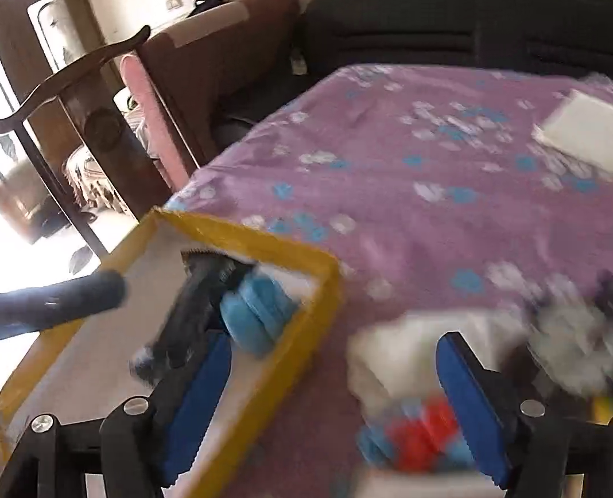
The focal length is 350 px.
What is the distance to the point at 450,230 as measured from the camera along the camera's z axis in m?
0.287

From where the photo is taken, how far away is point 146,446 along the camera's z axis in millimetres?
65

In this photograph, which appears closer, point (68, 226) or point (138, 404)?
point (138, 404)

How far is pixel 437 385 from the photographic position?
7.22 inches

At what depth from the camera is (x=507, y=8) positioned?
955 mm

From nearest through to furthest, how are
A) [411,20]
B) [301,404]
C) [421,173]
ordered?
1. [301,404]
2. [421,173]
3. [411,20]

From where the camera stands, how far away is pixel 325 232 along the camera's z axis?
1.072 feet

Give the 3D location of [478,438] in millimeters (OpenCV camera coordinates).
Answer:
(43, 49, 73)

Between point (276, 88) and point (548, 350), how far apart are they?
148.8 centimetres

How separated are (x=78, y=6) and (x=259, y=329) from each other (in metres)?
3.511

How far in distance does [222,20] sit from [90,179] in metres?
1.401

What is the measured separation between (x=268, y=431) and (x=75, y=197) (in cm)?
286.6

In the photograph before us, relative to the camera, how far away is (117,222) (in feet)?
6.643

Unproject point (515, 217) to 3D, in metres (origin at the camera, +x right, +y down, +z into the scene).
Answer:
(0.186, -0.028, 0.275)

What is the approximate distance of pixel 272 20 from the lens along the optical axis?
1442 mm

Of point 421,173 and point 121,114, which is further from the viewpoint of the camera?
point 121,114

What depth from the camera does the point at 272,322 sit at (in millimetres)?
224

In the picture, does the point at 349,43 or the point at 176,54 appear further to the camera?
the point at 349,43

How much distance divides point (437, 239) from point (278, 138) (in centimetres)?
29.0

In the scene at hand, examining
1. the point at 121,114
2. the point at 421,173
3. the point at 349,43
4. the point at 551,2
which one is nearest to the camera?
the point at 421,173

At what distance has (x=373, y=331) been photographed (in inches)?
8.57

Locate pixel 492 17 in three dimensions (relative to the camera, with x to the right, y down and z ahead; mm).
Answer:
(702, -897, 1001)

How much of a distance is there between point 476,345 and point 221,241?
23.7cm
